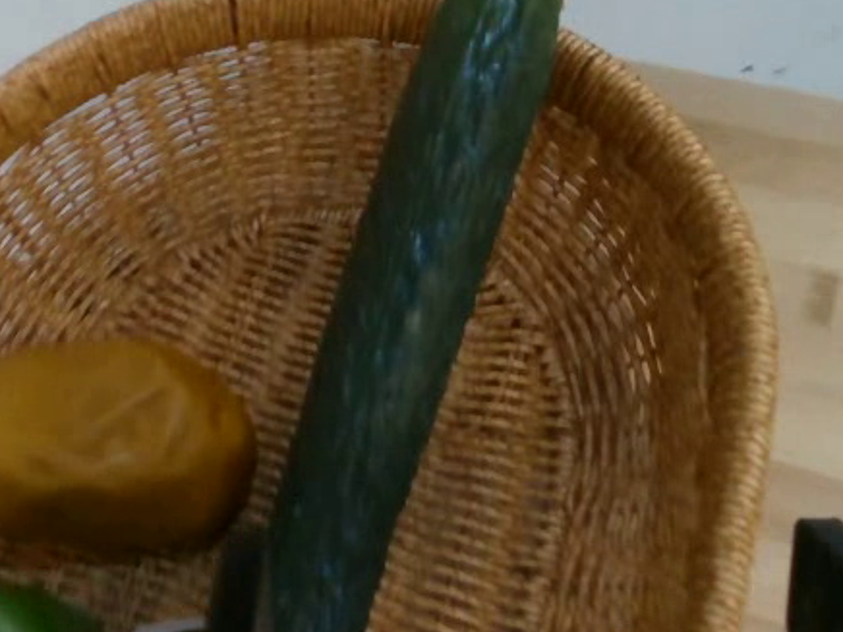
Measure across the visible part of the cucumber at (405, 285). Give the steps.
Physical size ≈ 3.8 cm
Opposite edges: (345, 265), (472, 307)
Apparent size = √((472 - 345)² + (307 - 265)²) = 134 px
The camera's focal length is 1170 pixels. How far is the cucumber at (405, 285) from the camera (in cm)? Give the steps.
Distance from the camera = focal length · physical size / apparent size = 1170 · 3.8 / 134 = 33.2 cm
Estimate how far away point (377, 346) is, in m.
0.316
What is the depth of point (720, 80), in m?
0.439
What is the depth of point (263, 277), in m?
0.404
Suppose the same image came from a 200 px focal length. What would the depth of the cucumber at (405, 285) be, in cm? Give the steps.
Distance from the camera = focal length · physical size / apparent size = 200 · 3.8 / 134 = 5.7 cm
